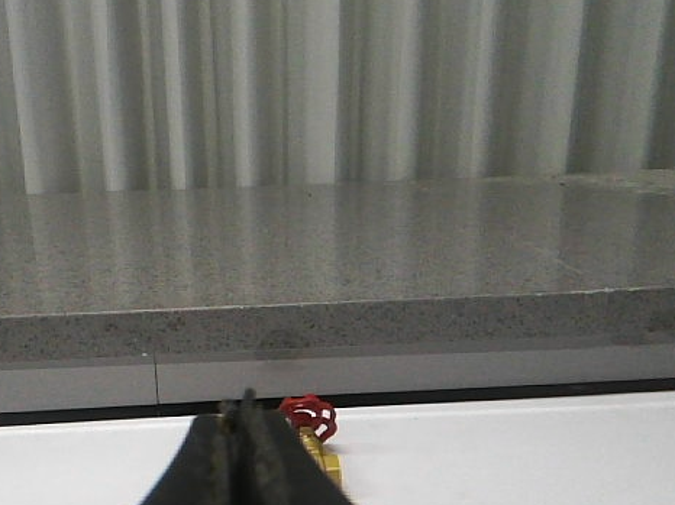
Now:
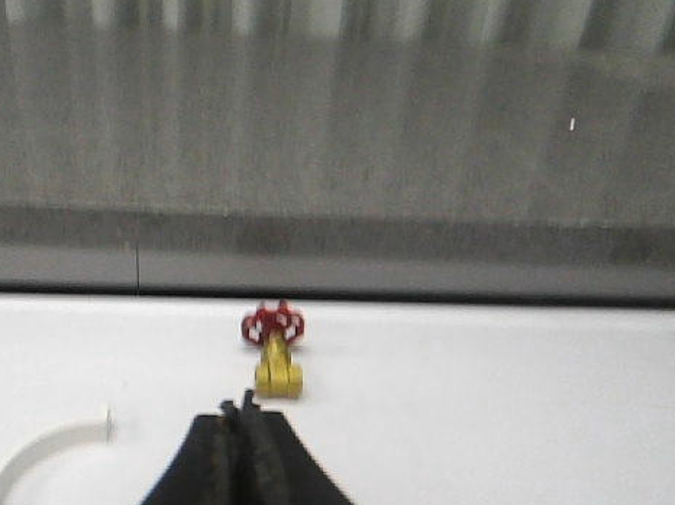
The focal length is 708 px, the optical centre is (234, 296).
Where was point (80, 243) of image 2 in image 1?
[96, 356]
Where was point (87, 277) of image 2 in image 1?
[105, 393]
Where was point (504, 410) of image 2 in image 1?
[566, 486]
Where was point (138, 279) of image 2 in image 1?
[158, 399]
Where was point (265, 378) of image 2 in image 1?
hidden
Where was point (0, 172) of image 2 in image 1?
[16, 296]
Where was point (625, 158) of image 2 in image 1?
[636, 242]
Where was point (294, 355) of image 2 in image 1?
[329, 452]
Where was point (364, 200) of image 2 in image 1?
[380, 290]
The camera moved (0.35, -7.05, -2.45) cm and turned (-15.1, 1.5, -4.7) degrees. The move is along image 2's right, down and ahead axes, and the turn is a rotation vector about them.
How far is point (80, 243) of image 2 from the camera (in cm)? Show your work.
Same point in image 1: (96, 356)
Lens distortion: small
Without the rotation = (96, 356) rotated by (15.1, -1.5, 4.7) degrees = (78, 155)
Disparity in y = 155 - 243 = -88 px
Pixels from centre = 155 - 296 = -141 px
Depth = (focal length × move down - pixels from centre × move ahead) / disparity = (708 × (-7.05) - (-141) × (-2.45)) / (-88) = (-4991.4 - 345.45) / (-88) = -5336.85 / (-88) = 60.6 cm
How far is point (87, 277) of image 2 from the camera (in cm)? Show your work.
Same point in image 1: (105, 393)
Lens distortion: small
Without the rotation = (105, 393) rotated by (15.1, -1.5, 4.7) degrees = (86, 194)
Disparity in y = 194 - 277 = -83 px
Pixels from centre = 194 - 296 = -102 px
Depth = (focal length × move down - pixels from centre × move ahead) / disparity = (708 × (-7.05) - (-102) × (-2.45)) / (-83) = (-4991.4 - 249.9) / (-83) = -5241.3 / (-83) = 63.1 cm
